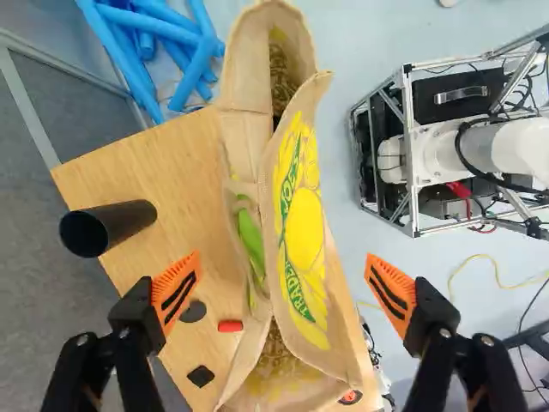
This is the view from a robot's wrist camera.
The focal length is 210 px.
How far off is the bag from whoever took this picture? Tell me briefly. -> About 16.3 inches.
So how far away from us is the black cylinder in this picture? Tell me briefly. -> Estimated at 13.9 inches.
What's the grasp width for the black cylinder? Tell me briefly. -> Close to 3.1 inches.
